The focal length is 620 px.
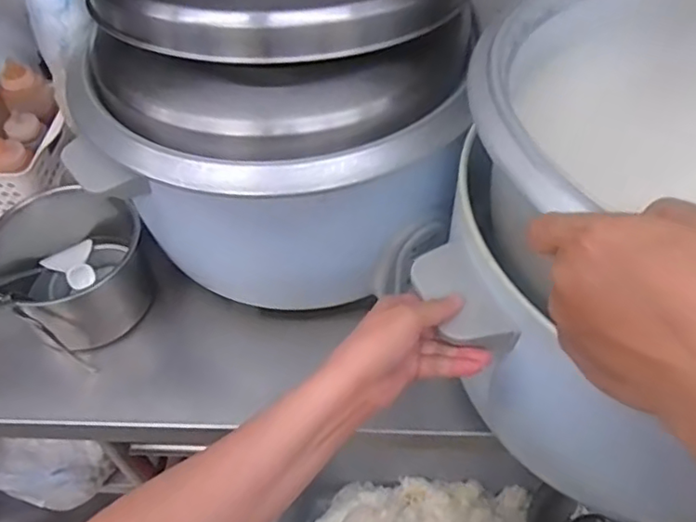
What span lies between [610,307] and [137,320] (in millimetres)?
596

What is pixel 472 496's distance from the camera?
77.0 centimetres

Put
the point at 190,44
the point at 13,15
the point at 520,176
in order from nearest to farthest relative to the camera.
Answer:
the point at 520,176, the point at 190,44, the point at 13,15

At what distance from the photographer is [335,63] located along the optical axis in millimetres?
546

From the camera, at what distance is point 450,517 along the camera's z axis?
0.754 m

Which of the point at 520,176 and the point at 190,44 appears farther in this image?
the point at 190,44

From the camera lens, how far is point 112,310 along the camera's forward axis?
2.343ft

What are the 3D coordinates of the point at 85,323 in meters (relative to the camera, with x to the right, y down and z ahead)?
(-0.298, 0.071, 0.692)

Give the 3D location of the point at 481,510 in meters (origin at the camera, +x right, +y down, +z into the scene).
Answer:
(0.163, 0.304, 0.759)

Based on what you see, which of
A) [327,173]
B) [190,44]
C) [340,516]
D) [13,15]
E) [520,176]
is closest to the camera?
[520,176]

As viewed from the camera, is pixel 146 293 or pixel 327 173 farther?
pixel 146 293

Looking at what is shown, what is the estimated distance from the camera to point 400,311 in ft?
1.428

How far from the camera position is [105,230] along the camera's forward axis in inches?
31.45

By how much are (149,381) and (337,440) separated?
47.8cm

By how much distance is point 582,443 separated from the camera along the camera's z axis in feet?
1.645

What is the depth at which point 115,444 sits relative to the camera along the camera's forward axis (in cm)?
72.2

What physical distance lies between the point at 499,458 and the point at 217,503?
19.95 inches

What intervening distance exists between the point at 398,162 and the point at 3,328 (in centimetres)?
55.6

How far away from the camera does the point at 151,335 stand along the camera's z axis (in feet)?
2.584

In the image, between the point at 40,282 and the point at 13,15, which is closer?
the point at 40,282

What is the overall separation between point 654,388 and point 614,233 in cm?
7.5

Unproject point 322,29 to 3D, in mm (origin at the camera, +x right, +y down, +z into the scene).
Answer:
(-24, -218, 581)

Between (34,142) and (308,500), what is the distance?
56.4cm
